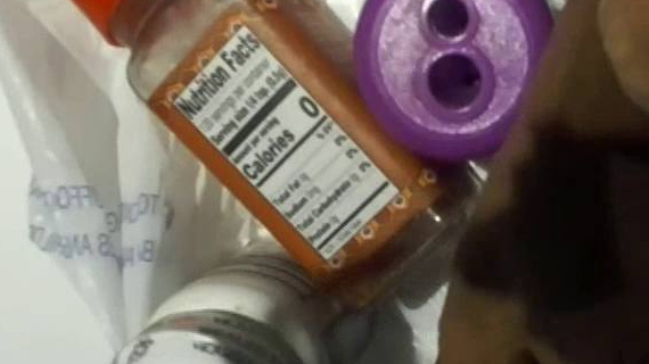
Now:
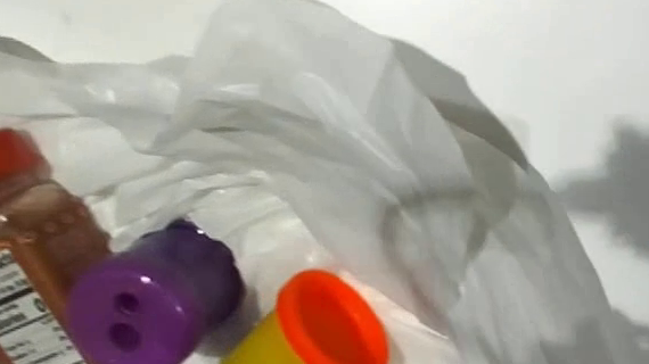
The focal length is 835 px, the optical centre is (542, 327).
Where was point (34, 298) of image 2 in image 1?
[299, 97]
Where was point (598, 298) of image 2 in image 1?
out of view
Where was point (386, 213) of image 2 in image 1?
out of view
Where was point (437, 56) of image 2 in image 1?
out of view
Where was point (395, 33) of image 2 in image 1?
out of view
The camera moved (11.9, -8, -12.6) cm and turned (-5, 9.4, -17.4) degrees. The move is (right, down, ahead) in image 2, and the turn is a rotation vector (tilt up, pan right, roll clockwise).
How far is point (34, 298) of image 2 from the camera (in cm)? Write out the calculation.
Same point in image 1: (299, 97)
Lens distortion: small
Corrected for the turn = (299, 97) rotated by (5, -9.4, 17.4) degrees = (234, -89)
Disparity in y = -89 - 298 = -387 px
Pixels from centre = -89 - 327 = -416 px
Depth = (focal length * move down - pixels from centre * move ahead) / disparity = (835 * (-8) - (-416) * (-12.6)) / (-387) = (-6680 - 5241.6) / (-387) = -11921.6 / (-387) = 30.8 cm
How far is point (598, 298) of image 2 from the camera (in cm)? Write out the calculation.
Same point in image 1: out of view, so can't triangulate
Depth by eye ≈ 33.5 cm
